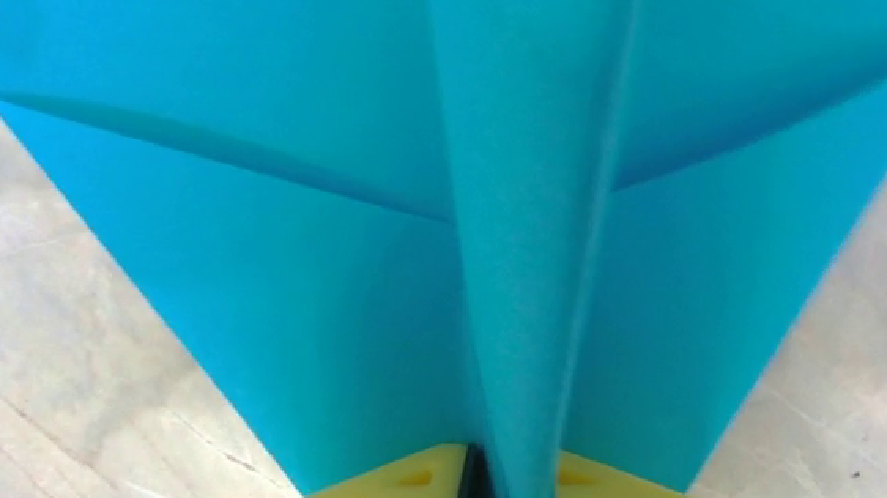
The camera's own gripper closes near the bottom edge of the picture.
For the teal paper near <495, 153>, give the up-or-down offset from the gripper's boresight in the wrist image. Report lengths in meters. Answer: 0.049 up
How far away from the viewer does the teal paper near <495, 153> sit? Report lengths in meters. Digits only. Answer: 0.074
